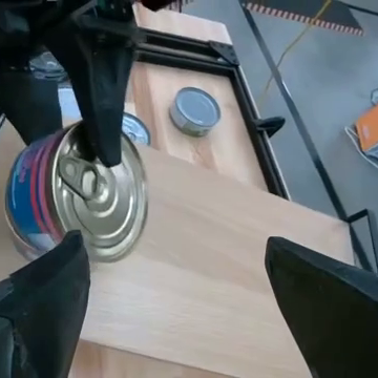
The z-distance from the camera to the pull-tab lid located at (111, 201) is 19.8 centimeters.
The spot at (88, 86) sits 17.4 centimeters from the camera.
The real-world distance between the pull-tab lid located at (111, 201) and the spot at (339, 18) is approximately 440.3 centimeters.
